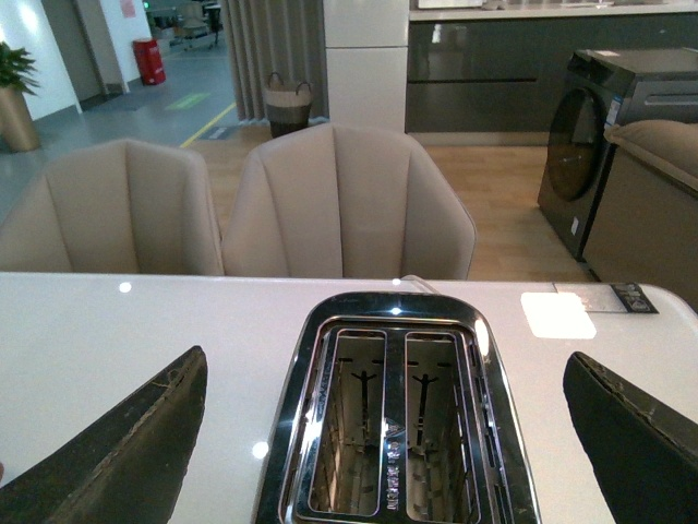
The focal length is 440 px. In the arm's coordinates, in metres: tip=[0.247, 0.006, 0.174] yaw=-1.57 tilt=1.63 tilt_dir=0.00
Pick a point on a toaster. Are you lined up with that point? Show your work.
Toaster: at (398, 419)
Going straight down, the gripper lands: below the image
Offset right in the image ≈ 0.018 m
Offset up in the image ≈ 0.123 m
Image right, in the arm's axes = (cos(yaw), sin(yaw)) = (cos(-1.57), sin(-1.57)) = (0.001, -1.000)
Image up, in the arm's axes = (-sin(yaw), cos(yaw)) = (1.000, 0.001)
Move = offset right × image right + offset up × image up = 0.018 × (0.001, -1.000) + 0.123 × (1.000, 0.001) = (0.123, -0.018) m
New position = tip + move = (0.247, 0.006) + (0.123, -0.018) = (0.370, -0.012) m
Distance to move = √(0.123² + (-0.018)²) = 0.124 m
Lined up (within 0.02 m)? 0.124 ≥ 0.02, so no
